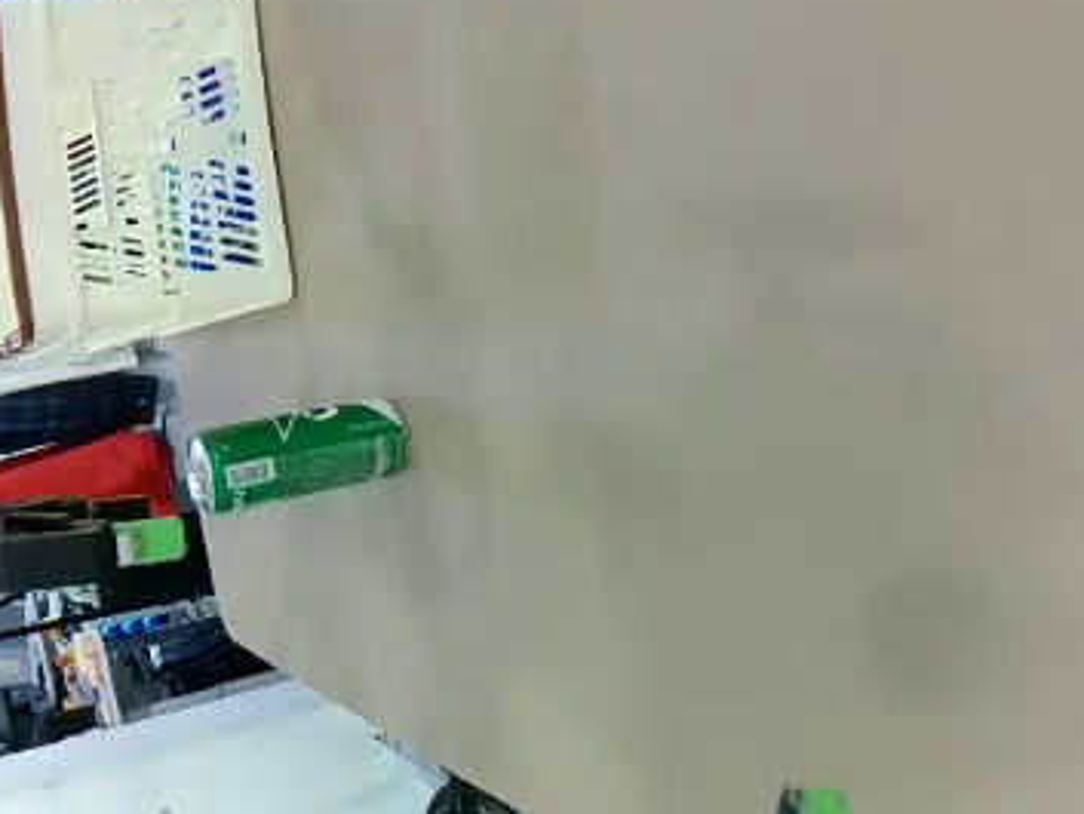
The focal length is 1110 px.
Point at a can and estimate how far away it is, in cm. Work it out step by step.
Location: (299, 456)
Opposite edges: (189, 476), (406, 433)
Span in the image = √((406 − 189)² + (476 − 433)²) = 221 px
Actual span ≈ 13.7 cm
Depth = focal length × actual span / span in the image = 1110 × 13.7 / 221 = 68.8 cm
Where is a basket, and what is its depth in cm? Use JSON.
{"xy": [127, 195], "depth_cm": 73.2}
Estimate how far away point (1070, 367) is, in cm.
30.1
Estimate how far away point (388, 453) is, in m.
0.686
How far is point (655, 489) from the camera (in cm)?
49.1
